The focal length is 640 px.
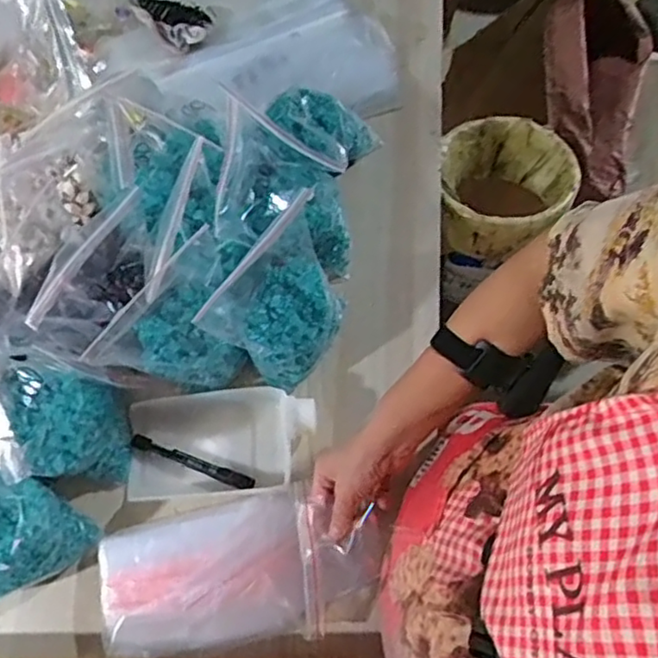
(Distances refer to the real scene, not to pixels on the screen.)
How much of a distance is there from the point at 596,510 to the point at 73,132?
1.950 ft

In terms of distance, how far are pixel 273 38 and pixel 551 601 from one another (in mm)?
760

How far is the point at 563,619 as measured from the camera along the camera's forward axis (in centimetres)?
27.8

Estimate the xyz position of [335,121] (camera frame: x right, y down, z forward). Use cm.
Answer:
(0.7, -22.7, 70.3)

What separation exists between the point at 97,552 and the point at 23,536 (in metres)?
0.080

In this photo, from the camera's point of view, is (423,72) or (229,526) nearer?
(229,526)

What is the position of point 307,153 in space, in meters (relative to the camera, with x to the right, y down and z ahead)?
(-0.021, -0.174, 0.635)

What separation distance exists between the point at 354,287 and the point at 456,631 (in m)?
0.392

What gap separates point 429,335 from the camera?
0.672 meters

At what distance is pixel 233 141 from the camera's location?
63.0 centimetres

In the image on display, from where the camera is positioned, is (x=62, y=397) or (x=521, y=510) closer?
(x=521, y=510)

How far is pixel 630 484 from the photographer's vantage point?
0.890 feet

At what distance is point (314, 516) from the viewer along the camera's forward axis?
23.68 inches

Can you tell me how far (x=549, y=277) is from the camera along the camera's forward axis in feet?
1.440

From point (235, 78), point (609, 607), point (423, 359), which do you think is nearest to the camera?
point (609, 607)

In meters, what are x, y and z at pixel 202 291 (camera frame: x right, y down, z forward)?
(-0.126, -0.037, 0.642)

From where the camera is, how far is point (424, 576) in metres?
0.455

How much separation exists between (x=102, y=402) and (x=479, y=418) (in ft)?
1.193

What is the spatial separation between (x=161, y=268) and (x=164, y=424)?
181 millimetres

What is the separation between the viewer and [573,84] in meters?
1.014

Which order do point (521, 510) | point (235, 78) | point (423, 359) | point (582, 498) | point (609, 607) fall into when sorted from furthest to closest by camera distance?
point (235, 78)
point (423, 359)
point (521, 510)
point (582, 498)
point (609, 607)

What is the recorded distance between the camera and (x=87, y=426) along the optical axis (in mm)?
619

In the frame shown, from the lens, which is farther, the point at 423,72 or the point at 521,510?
the point at 423,72
